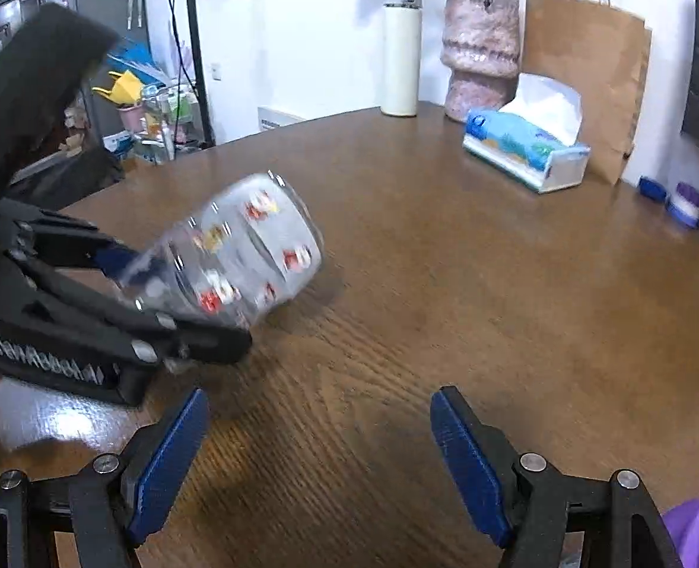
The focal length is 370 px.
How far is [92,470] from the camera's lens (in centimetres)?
5.9

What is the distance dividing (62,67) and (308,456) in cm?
16.8

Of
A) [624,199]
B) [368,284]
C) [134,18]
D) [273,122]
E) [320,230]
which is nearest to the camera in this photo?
[368,284]

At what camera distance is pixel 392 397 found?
0.556ft

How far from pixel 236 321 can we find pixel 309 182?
22.4 centimetres

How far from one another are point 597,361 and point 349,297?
0.536 feet

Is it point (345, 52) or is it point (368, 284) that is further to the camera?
point (345, 52)

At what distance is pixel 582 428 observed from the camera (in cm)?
15.1

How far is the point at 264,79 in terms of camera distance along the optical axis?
1.095 m

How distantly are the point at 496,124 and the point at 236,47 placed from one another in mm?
1178

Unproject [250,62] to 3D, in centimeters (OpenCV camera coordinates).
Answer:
(-33.8, -80.0, 109.9)

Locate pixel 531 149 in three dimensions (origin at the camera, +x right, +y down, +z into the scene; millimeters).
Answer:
(197, -143, 337)

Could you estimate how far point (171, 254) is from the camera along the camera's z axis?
15.4 centimetres

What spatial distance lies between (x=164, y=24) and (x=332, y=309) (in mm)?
2286

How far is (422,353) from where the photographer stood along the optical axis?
190 millimetres

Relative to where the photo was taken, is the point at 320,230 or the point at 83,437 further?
the point at 320,230

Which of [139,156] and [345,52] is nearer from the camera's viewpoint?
[345,52]

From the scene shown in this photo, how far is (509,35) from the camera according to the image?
423 mm

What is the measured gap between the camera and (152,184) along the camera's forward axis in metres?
0.350

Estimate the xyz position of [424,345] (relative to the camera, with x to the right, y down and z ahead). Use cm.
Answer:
(4.1, 3.3, 19.5)

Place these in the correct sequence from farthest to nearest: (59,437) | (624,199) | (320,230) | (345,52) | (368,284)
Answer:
(345,52) > (624,199) > (320,230) > (368,284) > (59,437)

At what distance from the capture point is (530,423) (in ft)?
0.513

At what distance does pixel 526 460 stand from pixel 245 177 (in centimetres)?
35.3
